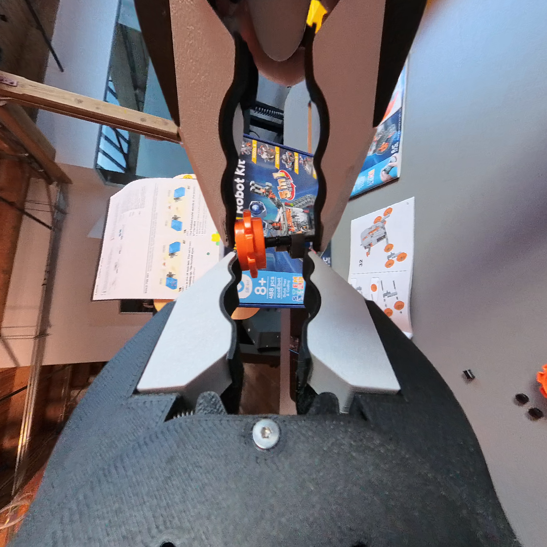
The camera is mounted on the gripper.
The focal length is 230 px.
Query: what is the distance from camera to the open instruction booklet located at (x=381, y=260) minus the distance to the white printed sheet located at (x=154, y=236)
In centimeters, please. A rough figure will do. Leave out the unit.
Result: -16
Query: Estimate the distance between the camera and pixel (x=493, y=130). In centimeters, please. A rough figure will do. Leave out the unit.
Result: 24
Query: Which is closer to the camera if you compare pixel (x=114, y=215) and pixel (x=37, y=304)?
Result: pixel (x=114, y=215)
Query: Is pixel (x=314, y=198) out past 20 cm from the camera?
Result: Yes.
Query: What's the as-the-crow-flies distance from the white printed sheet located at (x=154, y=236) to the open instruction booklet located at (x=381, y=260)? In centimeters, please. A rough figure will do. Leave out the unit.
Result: 47
